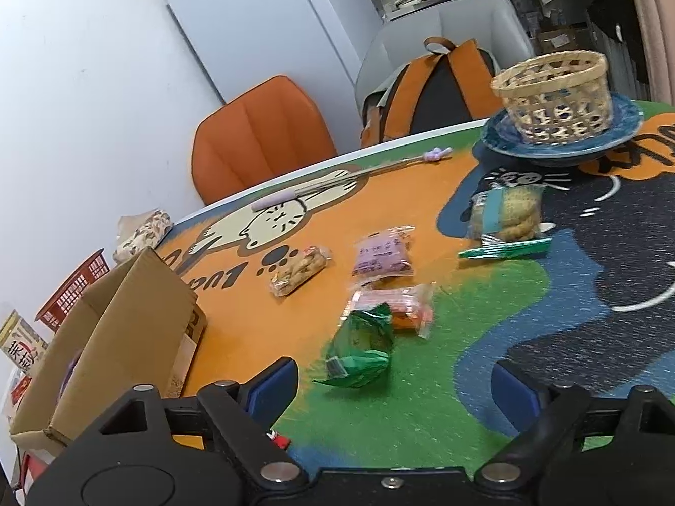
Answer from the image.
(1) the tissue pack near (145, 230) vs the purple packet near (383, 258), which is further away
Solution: The more distant is the tissue pack.
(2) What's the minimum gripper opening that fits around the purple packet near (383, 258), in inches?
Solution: Best guess: 1.6 inches.
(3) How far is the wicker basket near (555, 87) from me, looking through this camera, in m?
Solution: Its depth is about 0.246 meters.
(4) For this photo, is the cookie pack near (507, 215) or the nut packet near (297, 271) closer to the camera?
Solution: The cookie pack is the nearer one.
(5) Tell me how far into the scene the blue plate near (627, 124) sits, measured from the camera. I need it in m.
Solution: That's 0.257 meters.
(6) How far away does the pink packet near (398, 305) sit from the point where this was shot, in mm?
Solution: 225 millimeters or so.
